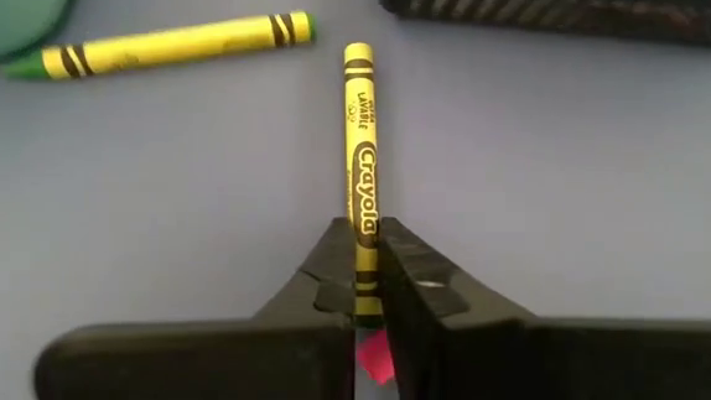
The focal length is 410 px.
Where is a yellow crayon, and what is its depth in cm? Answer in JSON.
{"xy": [275, 30], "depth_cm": 12.1}
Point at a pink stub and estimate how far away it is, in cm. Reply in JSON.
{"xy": [374, 357], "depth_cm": 9.5}
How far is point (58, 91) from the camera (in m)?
0.120
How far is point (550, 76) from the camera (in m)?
0.132
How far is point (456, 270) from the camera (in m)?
0.074
